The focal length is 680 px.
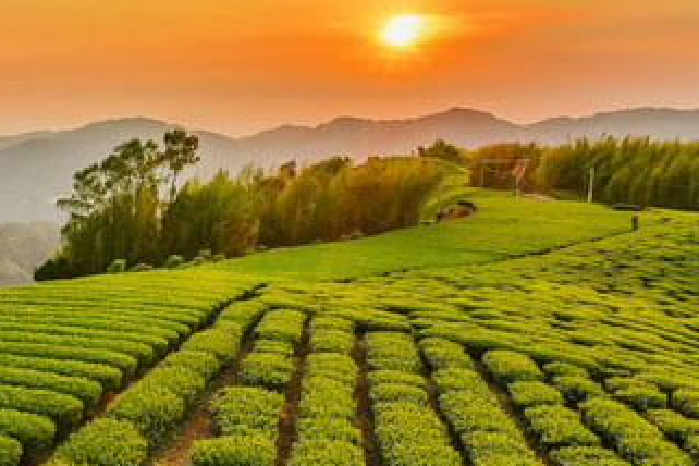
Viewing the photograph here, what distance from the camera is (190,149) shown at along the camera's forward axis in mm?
53923

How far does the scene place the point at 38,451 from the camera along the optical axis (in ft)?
28.2

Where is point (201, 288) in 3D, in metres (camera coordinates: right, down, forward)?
(-4.70, 1.76, 20.85)

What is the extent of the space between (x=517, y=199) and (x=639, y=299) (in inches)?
1310

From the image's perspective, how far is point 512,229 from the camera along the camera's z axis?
142ft

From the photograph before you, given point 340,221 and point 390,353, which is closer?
point 390,353

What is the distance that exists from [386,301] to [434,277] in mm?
7541

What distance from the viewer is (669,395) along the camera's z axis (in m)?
13.7

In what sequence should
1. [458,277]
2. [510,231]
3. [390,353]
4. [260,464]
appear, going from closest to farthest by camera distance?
[260,464] → [390,353] → [458,277] → [510,231]

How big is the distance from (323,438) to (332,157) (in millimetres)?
53639

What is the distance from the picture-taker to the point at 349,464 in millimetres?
8781

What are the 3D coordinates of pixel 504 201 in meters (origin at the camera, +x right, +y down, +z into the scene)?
(11.52, -2.28, 57.08)

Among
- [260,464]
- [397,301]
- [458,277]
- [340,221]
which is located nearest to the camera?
[260,464]

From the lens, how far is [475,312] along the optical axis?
1985cm

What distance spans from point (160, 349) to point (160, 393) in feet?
10.9

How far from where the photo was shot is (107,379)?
11.1 metres

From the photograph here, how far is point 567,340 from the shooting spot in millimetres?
17227

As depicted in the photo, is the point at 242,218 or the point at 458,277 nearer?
the point at 458,277

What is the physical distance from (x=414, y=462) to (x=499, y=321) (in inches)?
389

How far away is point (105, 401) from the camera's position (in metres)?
11.3

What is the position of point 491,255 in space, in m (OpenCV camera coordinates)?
(6.54, 1.22, 35.09)

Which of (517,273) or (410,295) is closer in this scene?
(410,295)

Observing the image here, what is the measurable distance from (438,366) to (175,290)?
29.8 feet
